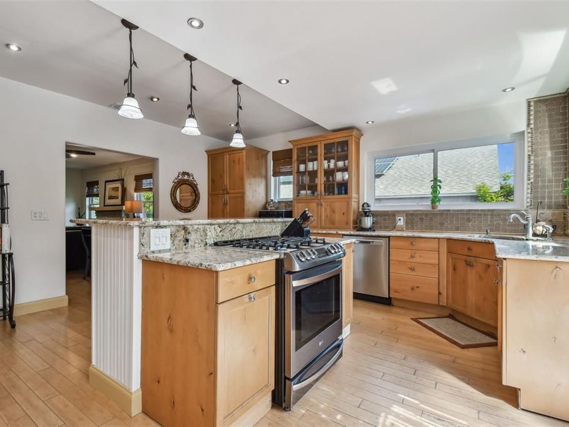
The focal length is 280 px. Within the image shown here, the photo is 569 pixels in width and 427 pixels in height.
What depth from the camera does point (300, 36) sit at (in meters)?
2.02

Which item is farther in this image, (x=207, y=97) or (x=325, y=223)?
(x=325, y=223)

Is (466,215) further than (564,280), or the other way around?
(466,215)

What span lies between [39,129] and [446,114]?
16.5 feet

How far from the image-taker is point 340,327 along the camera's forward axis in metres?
2.17

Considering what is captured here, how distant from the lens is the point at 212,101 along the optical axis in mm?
3630

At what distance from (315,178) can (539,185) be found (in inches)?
107

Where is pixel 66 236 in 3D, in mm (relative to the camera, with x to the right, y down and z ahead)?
(-4202, 441, 5281)

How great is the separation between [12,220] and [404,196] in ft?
16.1

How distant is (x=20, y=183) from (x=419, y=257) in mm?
4644

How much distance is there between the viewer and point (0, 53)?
2.54 m

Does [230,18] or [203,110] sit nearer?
[230,18]

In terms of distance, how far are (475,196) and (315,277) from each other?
297cm

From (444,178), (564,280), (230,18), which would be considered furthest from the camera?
(444,178)

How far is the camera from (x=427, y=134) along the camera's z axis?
383 cm

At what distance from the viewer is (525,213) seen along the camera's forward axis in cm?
314

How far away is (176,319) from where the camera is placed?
1.39 meters

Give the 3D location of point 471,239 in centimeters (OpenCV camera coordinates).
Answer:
(182, 25, 275)

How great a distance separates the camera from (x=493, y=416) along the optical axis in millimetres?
1572

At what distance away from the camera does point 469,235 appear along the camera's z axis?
3006 millimetres

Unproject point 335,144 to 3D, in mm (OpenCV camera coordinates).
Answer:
(775, -1040, 4233)

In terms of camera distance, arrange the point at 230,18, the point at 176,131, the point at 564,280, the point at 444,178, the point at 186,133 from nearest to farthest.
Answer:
the point at 564,280, the point at 230,18, the point at 186,133, the point at 444,178, the point at 176,131

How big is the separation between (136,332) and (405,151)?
13.0 ft
